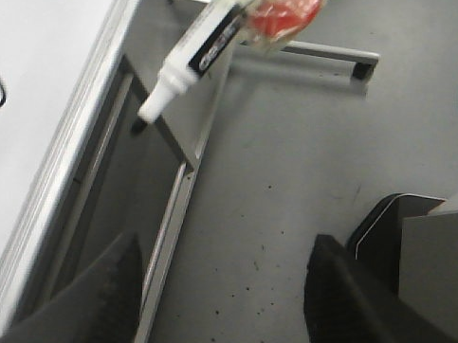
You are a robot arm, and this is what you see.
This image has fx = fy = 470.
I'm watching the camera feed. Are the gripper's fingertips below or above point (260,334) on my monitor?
Above.
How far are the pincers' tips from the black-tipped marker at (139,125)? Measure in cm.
7.2cm.
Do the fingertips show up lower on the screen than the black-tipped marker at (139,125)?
Yes.
